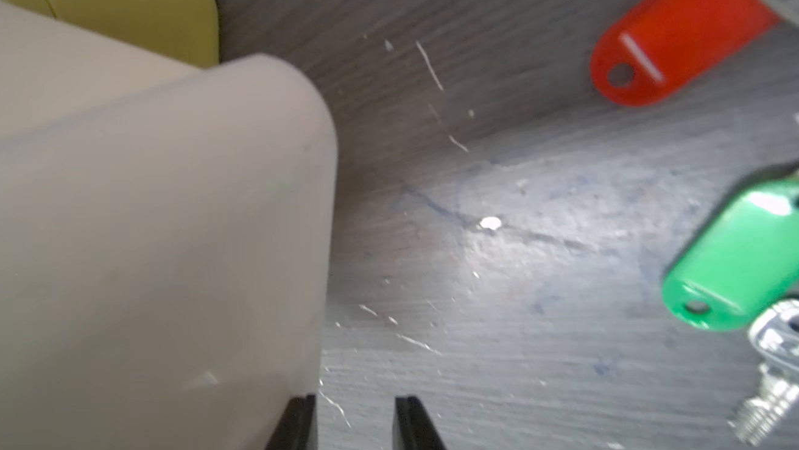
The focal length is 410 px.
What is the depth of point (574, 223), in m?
0.132
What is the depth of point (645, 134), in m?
0.112
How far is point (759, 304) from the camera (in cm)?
11.1
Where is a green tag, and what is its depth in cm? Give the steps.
Pixel: (779, 228)
Edge pixels: (719, 213), (787, 291)
Apparent span = √((787 - 719)² + (291 - 213)²) = 103 px
True span ≈ 2.6 cm
Depth = focal length × true span / apparent span = 410 × 2.6 / 103 = 10.3 cm
